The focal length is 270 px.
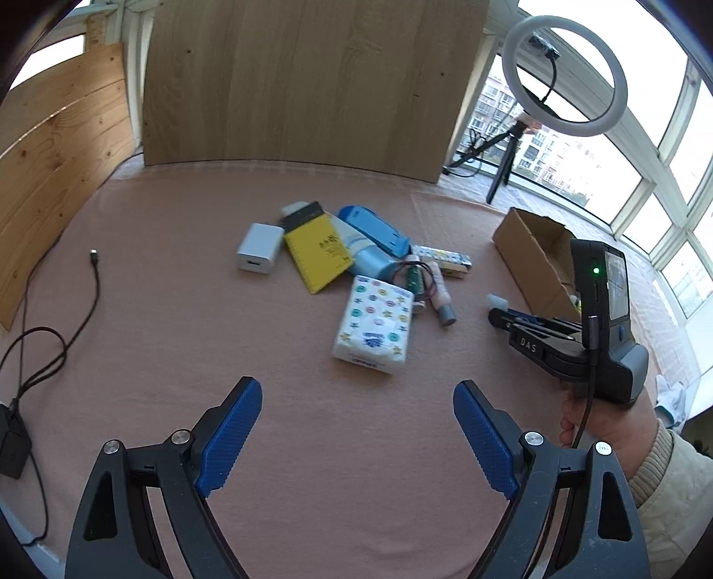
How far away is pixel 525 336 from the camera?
0.191 m

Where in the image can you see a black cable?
(64, 349)

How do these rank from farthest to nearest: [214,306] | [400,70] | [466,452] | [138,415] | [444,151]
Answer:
[444,151], [400,70], [214,306], [466,452], [138,415]

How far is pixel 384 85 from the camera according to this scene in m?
0.331

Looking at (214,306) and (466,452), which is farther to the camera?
(214,306)

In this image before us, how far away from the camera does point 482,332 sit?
0.868 ft

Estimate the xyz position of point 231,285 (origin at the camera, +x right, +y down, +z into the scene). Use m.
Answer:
(-0.118, -0.016, 0.235)

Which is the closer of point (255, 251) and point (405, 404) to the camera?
point (405, 404)

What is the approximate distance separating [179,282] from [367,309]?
0.181 metres

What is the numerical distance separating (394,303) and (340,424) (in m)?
0.105

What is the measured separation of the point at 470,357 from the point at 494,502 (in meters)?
0.139

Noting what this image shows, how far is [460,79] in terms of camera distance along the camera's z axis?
0.327m

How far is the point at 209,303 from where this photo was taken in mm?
218

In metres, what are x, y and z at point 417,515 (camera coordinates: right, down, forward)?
(0.042, 0.152, 0.149)

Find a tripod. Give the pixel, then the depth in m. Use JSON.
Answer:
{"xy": [508, 157], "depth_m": 0.442}

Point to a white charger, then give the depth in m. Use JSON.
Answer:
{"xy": [260, 247], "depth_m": 0.242}

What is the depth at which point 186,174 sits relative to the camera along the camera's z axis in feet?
1.107

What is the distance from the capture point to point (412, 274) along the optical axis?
27.5cm

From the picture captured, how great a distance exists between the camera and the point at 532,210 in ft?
1.753

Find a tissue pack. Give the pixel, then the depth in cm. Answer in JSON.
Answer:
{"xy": [376, 323], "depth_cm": 21.0}

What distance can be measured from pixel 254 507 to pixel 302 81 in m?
0.506

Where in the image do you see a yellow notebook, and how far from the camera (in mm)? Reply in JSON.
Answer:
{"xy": [318, 254], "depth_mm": 260}

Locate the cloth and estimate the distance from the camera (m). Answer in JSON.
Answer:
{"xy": [178, 334], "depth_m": 0.194}
